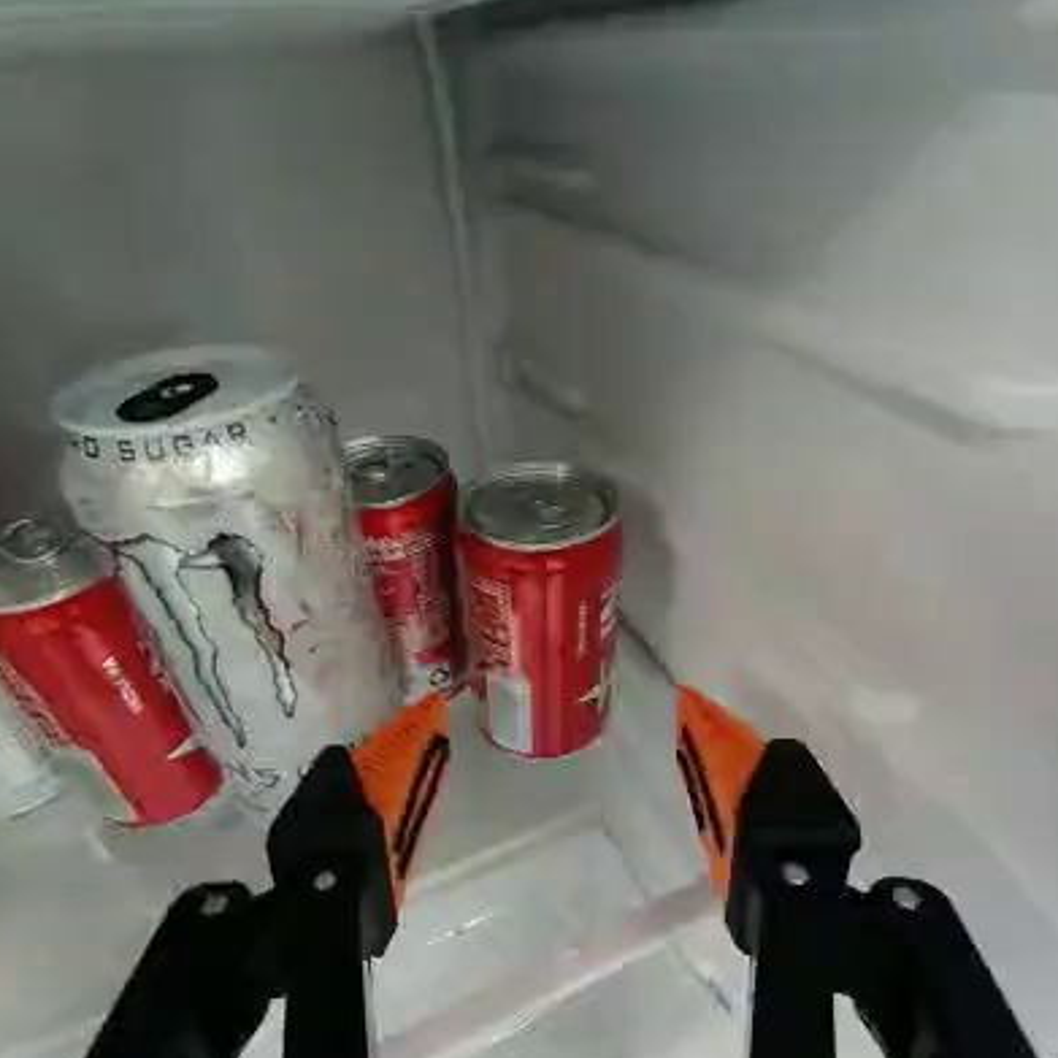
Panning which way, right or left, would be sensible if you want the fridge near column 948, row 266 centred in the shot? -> right
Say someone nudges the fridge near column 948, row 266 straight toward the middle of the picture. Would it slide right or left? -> left
